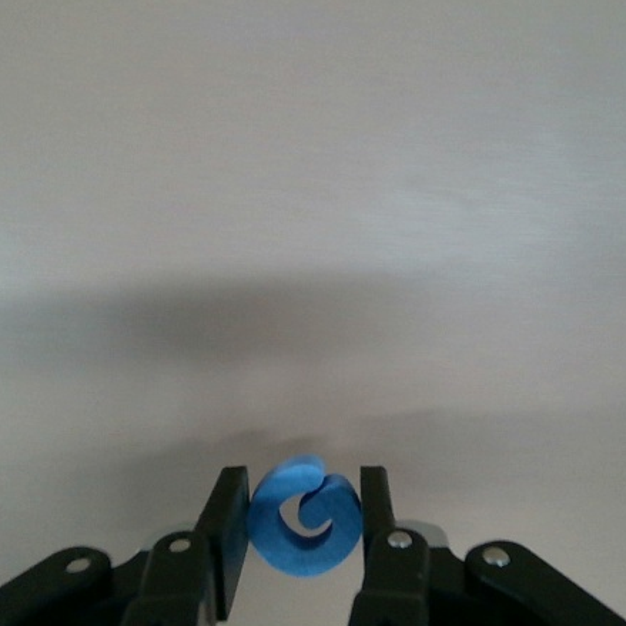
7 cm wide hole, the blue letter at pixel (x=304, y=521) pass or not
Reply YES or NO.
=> YES
